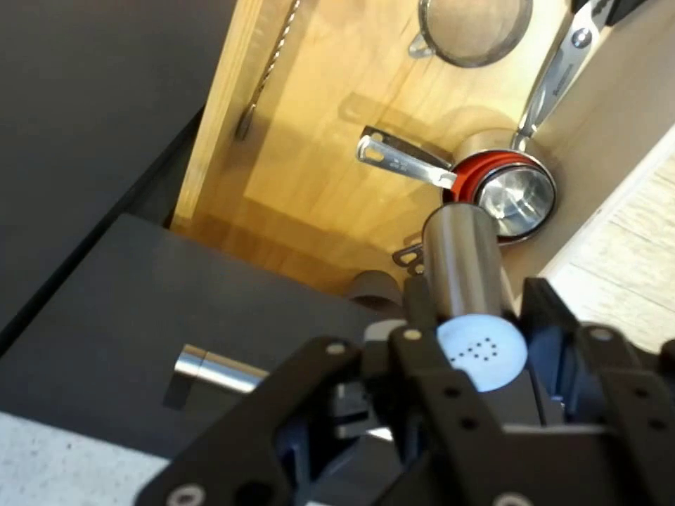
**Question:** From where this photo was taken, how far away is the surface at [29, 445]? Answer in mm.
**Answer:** roughly 204 mm

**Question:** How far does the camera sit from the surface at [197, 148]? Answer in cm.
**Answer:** roughly 33.7 cm

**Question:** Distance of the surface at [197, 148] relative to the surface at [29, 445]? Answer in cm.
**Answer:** roughly 19.4 cm

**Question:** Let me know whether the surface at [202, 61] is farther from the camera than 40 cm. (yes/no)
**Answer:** yes

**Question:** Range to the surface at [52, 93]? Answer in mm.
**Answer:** roughly 392 mm

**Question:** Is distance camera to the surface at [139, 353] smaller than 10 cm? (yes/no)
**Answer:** no

